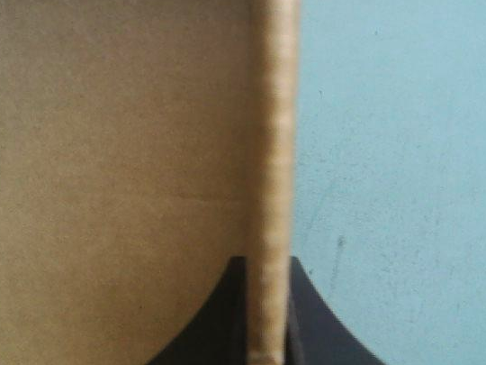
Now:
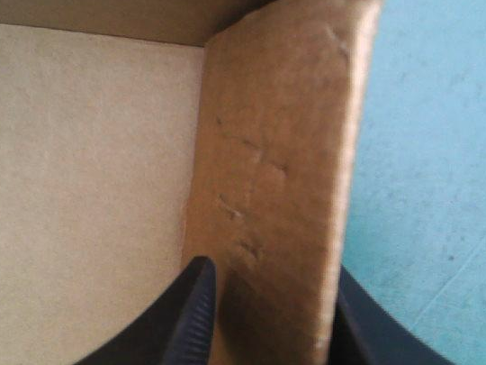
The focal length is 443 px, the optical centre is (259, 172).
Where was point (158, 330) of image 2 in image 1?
on the gripper
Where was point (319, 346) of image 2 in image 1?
moved
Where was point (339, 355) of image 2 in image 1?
on the gripper
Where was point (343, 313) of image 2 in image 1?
on the gripper
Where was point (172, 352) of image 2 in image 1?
on the gripper
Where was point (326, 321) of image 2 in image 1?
moved
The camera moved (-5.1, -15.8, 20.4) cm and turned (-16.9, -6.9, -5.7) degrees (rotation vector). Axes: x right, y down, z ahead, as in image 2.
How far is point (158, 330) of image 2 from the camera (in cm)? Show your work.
Same point in image 1: it moves with the camera, so can't triangulate
Estimated depth: about 8.2 cm
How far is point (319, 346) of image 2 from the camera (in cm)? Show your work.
Same point in image 1: it moved, so can't triangulate
Estimated depth: about 9.2 cm
